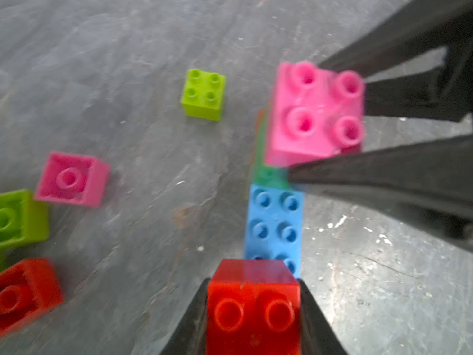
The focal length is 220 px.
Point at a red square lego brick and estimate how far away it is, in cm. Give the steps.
Position in the image: (9, 300)
Edges: (0, 272), (28, 323)
Size in the image = sqrt((28 - 0)**2 + (323 - 272)**2) = 58 px
Real size ~ 3.3 cm
Depth = focal length * real size / size in the image = 220 * 3.3 / 58 = 12.5 cm
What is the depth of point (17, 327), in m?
0.134
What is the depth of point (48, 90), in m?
0.189
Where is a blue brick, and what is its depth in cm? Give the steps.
Position in the image: (273, 231)
Edges: (245, 229), (301, 232)
Size in the image = sqrt((301 - 245)**2 + (232 - 229)**2) = 56 px
Real size ~ 3.1 cm
Depth = focal length * real size / size in the image = 220 * 3.1 / 56 = 12.2 cm
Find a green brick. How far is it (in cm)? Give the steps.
Position in the image: (204, 84)
Edges: (183, 90), (223, 98)
Size in the image = sqrt((223 - 183)**2 + (98 - 90)**2) = 41 px
Real size ~ 3.3 cm
Depth = focal length * real size / size in the image = 220 * 3.3 / 41 = 17.7 cm
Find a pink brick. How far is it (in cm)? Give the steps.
Position in the image: (316, 129)
Edges: (269, 112), (361, 121)
Size in the image = sqrt((361 - 269)**2 + (121 - 112)**2) = 92 px
Real size ~ 3.0 cm
Depth = focal length * real size / size in the image = 220 * 3.0 / 92 = 7.2 cm
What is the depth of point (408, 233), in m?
0.188
